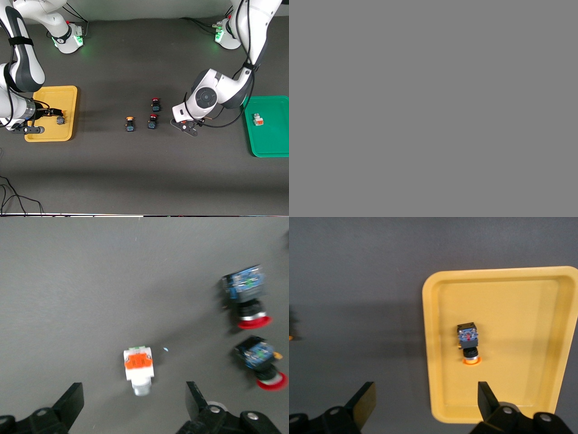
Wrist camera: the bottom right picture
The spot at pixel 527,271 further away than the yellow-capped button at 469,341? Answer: No
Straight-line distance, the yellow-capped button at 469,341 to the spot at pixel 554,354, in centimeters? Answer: Just about 17.3 centimeters.
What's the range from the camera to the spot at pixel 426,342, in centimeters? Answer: Somewhere near 32.7 centimeters.
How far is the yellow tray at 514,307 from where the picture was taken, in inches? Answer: I'd say 12.8 inches.
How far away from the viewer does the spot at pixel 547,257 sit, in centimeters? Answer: Maybe 29.5 centimeters.
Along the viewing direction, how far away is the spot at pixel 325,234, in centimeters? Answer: 30.5 centimeters from the camera.
